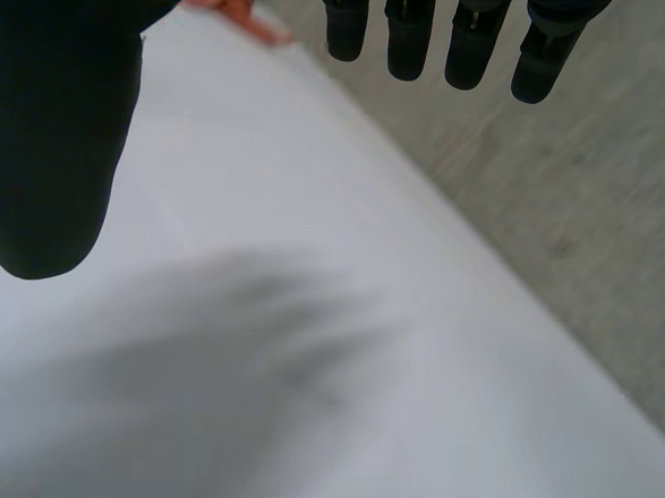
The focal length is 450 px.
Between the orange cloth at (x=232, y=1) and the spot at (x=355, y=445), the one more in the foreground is the spot at (x=355, y=445).
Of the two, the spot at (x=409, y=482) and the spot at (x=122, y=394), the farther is the spot at (x=409, y=482).
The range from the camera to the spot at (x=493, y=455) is 0.27 meters.
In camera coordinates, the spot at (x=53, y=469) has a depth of 0.13 meters.
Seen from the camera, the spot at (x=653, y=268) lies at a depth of 0.55 meters.
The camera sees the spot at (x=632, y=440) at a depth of 0.46 meters.
